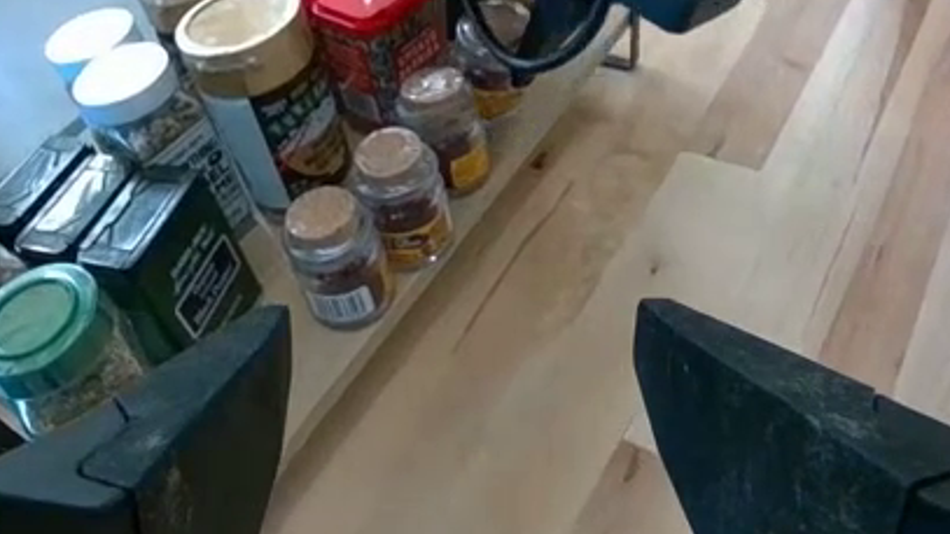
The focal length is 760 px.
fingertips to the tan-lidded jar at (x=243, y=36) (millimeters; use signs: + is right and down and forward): [-71, -13, 230]
